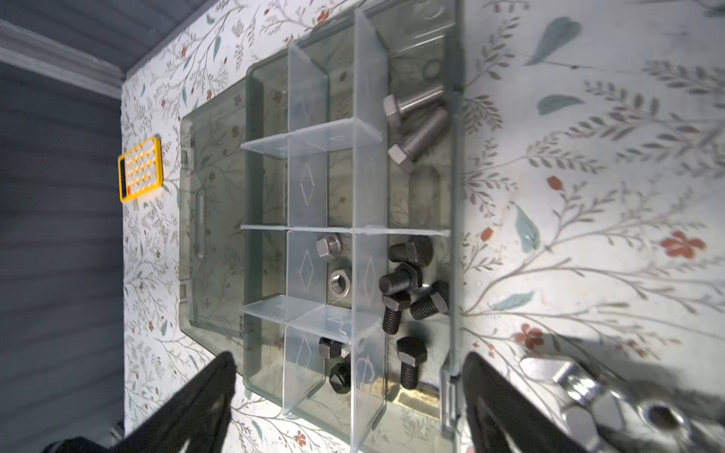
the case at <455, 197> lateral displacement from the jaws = 6.5 centimeters to the right
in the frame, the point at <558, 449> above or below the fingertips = below
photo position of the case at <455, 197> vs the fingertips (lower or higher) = higher
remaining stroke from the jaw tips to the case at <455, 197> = 7.9 centimeters
